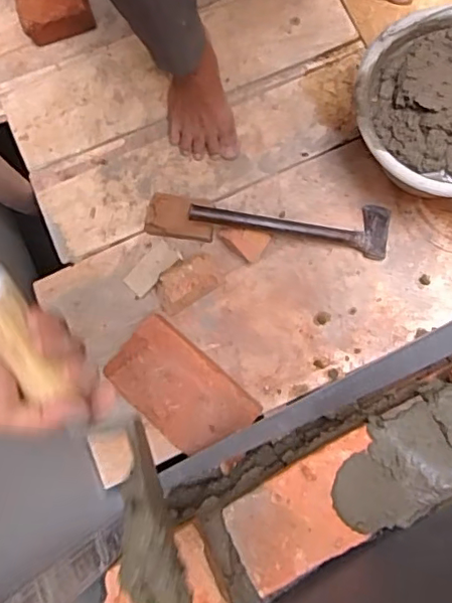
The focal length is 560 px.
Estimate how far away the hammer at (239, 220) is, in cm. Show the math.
Opposite edges: (190, 204), (387, 238)
True size across the view ≈ 27.9 cm
Apparent size = √((387 - 190)² + (238 - 204)²) = 200 px
Distance from the camera = focal length · true size / apparent size = 560 · 27.9 / 200 = 78.1 cm
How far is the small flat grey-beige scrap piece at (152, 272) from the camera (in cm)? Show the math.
Opposite edges: (172, 245), (130, 291)
True size across the view ≈ 8.8 cm
Apparent size = √((172 - 130)² + (291 - 245)²) = 62 px
Distance from the camera = focal length · true size / apparent size = 560 · 8.8 / 62 = 79.5 cm
